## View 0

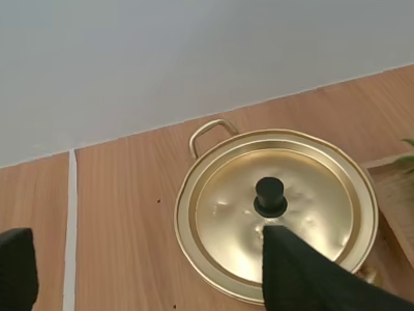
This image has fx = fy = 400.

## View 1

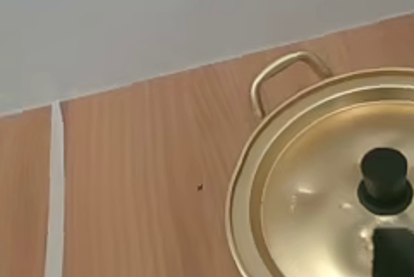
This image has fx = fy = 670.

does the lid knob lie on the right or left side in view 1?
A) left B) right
B

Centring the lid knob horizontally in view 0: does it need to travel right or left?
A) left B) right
A

